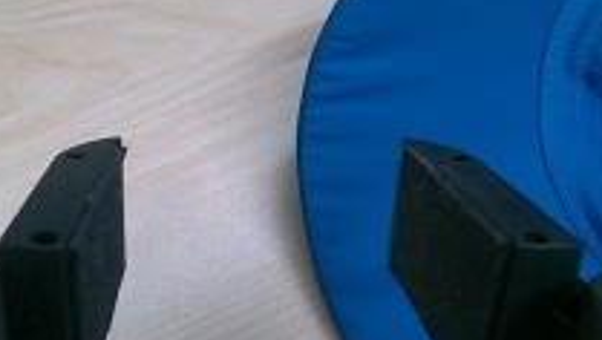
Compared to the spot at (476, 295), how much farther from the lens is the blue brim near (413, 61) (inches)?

2.9

